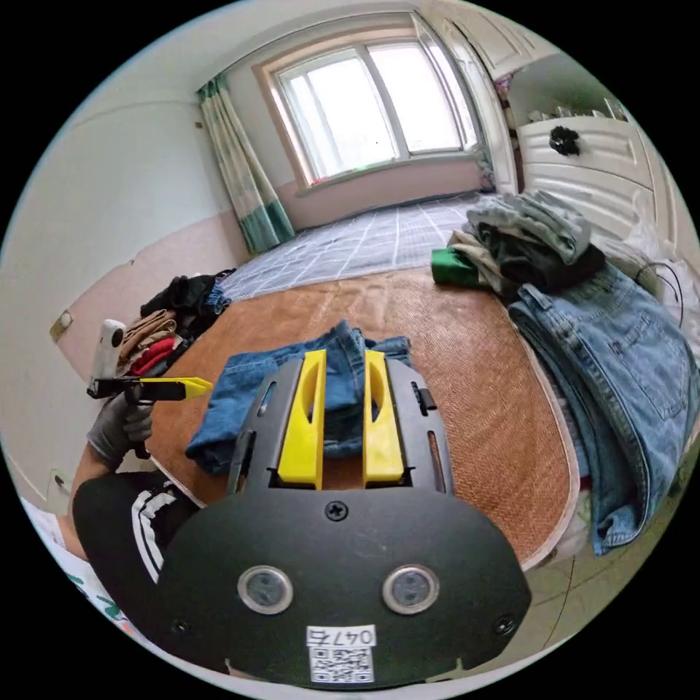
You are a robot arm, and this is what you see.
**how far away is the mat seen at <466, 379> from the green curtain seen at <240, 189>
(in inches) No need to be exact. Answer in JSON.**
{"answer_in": 104}

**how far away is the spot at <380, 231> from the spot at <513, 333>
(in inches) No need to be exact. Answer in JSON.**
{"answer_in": 43}

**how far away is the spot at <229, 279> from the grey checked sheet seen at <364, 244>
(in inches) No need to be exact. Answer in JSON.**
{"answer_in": 50}

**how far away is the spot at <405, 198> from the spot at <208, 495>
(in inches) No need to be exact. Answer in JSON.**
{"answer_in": 95}

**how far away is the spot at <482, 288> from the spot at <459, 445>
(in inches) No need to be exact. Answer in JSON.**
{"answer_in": 16}

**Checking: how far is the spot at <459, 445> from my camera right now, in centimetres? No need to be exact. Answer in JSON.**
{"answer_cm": 23}

